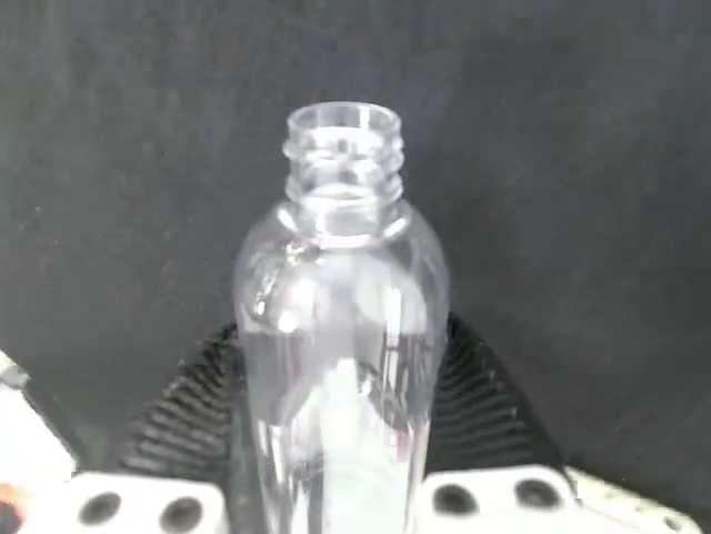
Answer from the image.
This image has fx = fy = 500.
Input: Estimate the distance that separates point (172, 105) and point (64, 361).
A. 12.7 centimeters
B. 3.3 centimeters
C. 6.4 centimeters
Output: A
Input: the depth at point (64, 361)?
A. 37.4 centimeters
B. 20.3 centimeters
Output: B
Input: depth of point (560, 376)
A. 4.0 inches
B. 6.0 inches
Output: B
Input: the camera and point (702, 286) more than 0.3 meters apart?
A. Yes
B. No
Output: B
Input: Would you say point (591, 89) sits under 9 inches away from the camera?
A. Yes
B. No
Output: A
